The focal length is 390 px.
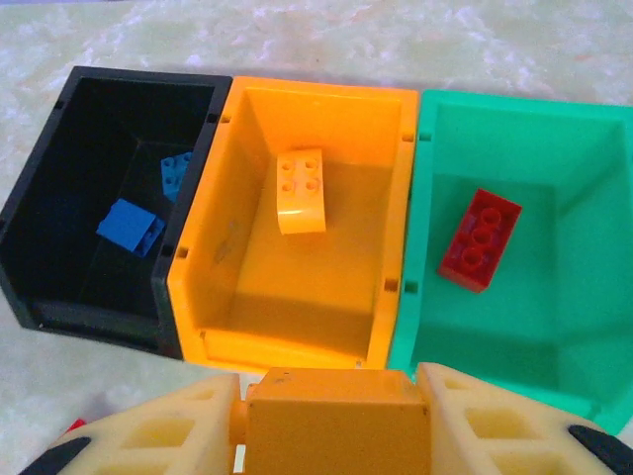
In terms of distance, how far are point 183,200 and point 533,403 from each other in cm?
20.0

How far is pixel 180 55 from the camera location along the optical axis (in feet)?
1.216

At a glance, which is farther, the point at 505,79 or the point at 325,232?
the point at 505,79

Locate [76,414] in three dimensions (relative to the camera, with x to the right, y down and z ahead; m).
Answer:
(-0.168, 0.122, 0.264)

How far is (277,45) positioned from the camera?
1.189ft

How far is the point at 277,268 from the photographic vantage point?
0.923ft

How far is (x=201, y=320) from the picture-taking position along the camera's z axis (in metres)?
0.230

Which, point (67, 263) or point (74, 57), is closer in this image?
point (67, 263)

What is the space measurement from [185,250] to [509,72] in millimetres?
300

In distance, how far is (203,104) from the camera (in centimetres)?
27.0

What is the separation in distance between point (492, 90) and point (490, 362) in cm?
22.0

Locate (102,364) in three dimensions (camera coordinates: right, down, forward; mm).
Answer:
(-156, 91, 275)

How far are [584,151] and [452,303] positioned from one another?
0.413 ft

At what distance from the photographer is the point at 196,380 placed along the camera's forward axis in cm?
26.5

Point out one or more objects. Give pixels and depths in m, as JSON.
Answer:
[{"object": "black bin", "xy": [59, 188], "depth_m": 0.262}, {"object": "orange-yellow brick", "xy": [331, 440], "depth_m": 0.072}, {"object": "orange bin", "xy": [391, 247], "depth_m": 0.201}, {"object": "green bin", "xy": [593, 257], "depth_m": 0.222}, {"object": "red brick", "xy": [480, 239], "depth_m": 0.255}]

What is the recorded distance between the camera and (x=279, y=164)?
0.268 meters

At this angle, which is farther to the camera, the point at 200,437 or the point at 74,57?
the point at 74,57

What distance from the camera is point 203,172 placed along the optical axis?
22.8 cm
